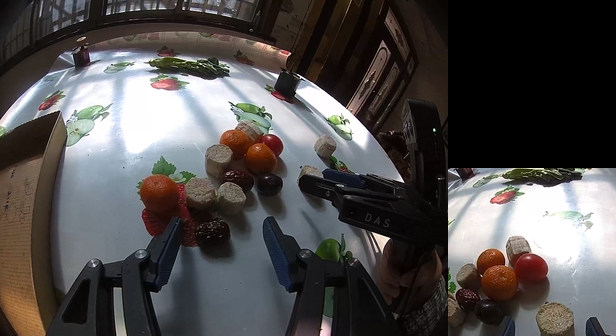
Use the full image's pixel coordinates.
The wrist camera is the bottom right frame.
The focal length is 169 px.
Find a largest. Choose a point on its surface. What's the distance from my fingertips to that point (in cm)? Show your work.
Where the fingertips would meet: at (550, 322), depth ≈ 12.9 cm
Largest: at (499, 282), depth ≈ 14.8 cm
Ahead = object depth − fingertip depth = 14.8 − 12.9 = 1.9 cm
Right of the fingertips ≈ -4.6 cm
Down from the fingertips ≈ -3.1 cm
Distance = √(ahead² + right² + down²) = √(1.9² + (-4.6)² + (-3.1)²) = 5.9 cm
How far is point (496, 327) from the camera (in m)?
0.150
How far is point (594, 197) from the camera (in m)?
0.266
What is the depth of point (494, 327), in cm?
15.0
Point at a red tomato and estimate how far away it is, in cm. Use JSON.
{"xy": [531, 267], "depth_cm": 15.8}
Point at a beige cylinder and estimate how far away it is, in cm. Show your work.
Pixel: (555, 327)
Edge pixels: (538, 327), (574, 322)
Span in pixels = √((574 − 538)² + (327 − 322)²) = 36 px
Actual span ≈ 2.7 cm
Depth = focal length × actual span / span in pixels = 169 × 2.7 / 36 = 12.7 cm
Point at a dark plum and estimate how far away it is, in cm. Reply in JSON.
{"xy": [487, 311], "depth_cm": 13.8}
